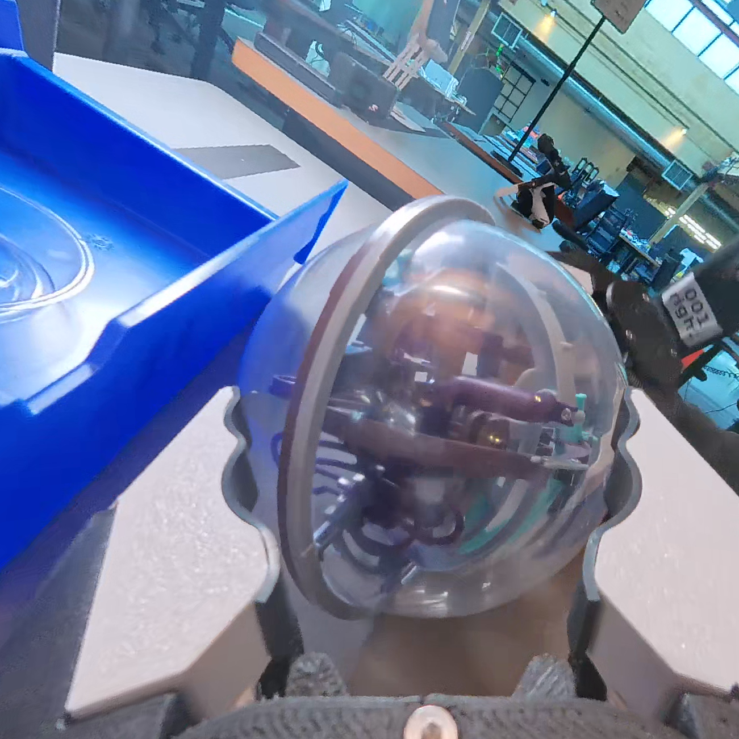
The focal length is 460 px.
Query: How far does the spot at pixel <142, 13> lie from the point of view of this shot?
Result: The depth is 3657 mm.
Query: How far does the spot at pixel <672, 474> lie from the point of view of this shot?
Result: The depth is 84 mm.
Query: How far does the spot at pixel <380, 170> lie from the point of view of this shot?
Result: The depth is 736 mm.
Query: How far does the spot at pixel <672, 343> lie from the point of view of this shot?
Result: The depth is 278 mm.
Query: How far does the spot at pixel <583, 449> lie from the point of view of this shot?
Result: The depth is 139 mm.
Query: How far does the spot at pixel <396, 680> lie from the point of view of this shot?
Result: The depth is 178 mm.
